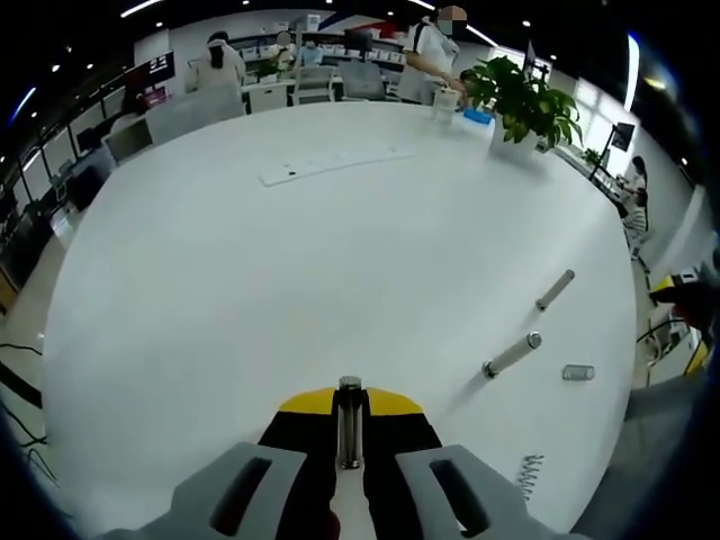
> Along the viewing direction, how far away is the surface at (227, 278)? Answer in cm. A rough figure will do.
Approx. 20 cm.
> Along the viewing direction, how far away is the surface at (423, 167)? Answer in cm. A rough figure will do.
Approx. 38 cm.
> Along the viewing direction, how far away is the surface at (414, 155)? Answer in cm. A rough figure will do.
Approx. 41 cm.
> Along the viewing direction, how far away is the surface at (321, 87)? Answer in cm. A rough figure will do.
Approx. 207 cm.
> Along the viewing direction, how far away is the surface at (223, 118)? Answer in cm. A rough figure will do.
Approx. 77 cm.
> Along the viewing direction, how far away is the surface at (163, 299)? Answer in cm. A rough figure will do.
Approx. 18 cm.
